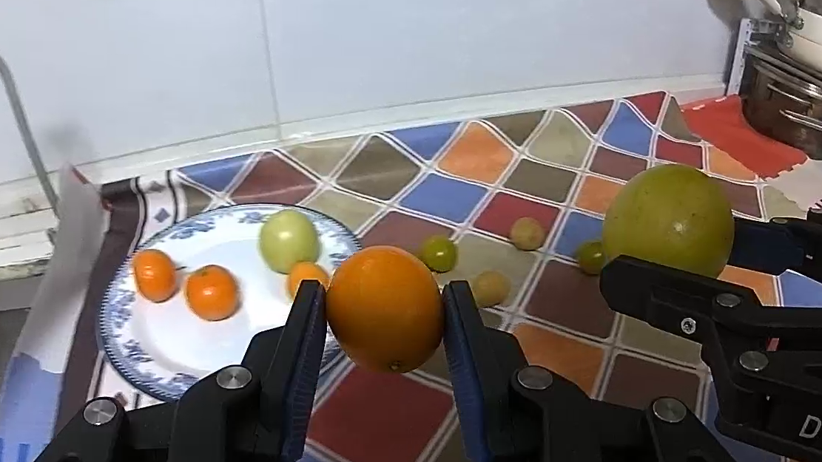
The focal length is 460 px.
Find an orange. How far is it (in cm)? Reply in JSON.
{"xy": [386, 309], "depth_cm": 10.3}
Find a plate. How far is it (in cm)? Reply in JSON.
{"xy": [143, 352], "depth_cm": 26.7}
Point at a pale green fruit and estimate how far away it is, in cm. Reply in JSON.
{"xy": [288, 241], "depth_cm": 33.3}
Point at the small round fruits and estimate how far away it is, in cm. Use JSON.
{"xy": [438, 253], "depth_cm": 33.7}
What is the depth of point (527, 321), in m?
0.296
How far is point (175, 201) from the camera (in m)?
0.427
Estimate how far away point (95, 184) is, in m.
0.403
